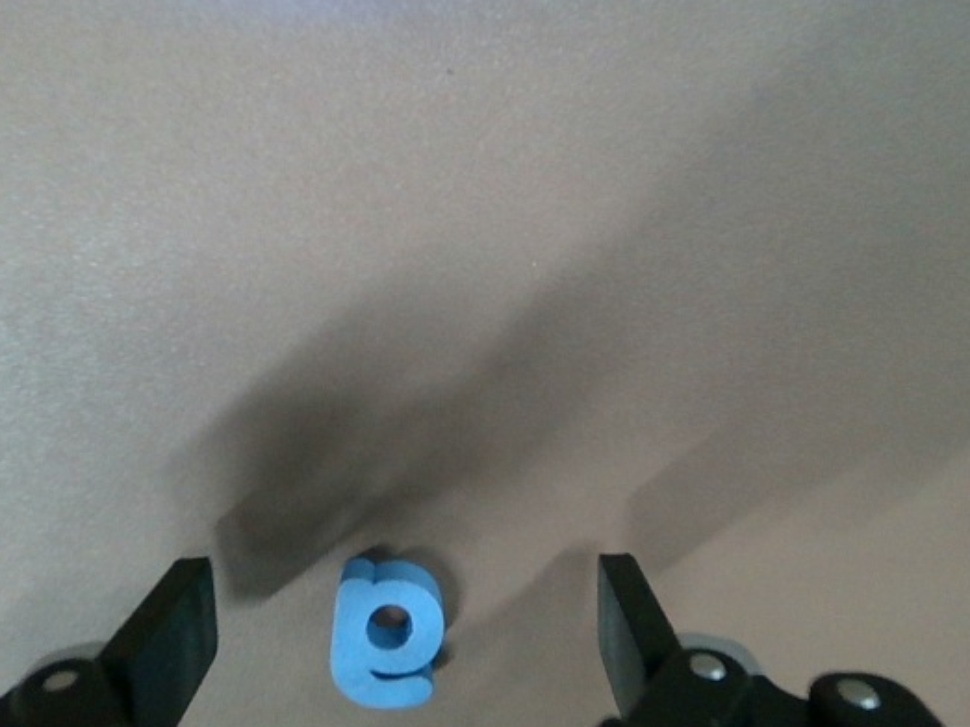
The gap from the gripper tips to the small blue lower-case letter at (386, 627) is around 13 mm.
